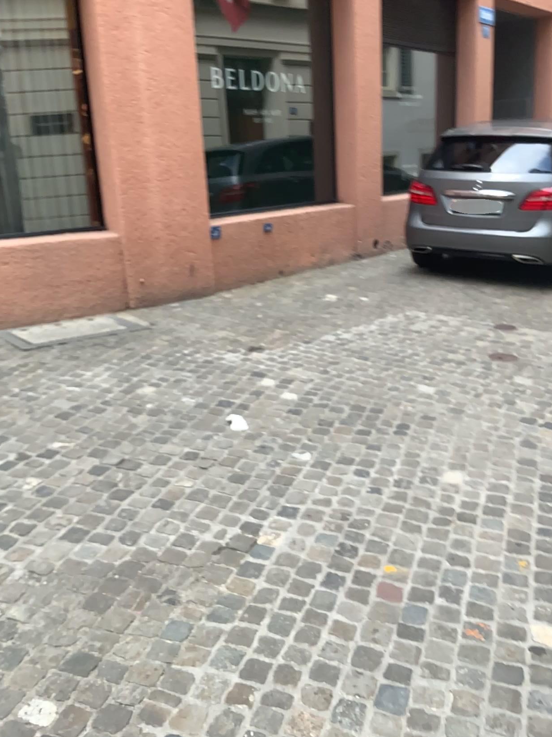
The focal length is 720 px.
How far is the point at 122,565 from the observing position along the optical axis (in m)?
2.64

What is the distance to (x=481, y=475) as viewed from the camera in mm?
3413

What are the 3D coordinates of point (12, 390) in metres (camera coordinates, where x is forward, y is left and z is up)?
(4.22, 1.53, -0.13)

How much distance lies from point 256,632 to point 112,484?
3.72ft

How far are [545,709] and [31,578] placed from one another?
1709 mm

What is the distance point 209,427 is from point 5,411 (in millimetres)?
1130

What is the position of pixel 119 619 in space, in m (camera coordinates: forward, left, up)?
(2.36, 0.51, -0.81)

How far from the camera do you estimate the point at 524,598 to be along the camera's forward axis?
2522mm

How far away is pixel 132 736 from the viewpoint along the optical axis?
1.93 meters

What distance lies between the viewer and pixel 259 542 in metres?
2.83

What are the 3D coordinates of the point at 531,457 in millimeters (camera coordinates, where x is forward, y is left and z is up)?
(3602, -1285, -450)

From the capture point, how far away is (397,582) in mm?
2600

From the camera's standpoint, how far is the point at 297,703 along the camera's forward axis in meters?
2.05

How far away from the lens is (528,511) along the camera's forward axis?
3.09m

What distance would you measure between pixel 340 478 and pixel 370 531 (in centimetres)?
46

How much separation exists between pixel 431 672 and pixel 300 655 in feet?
1.30

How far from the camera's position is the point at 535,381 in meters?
4.67

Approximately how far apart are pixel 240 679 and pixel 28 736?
58 centimetres
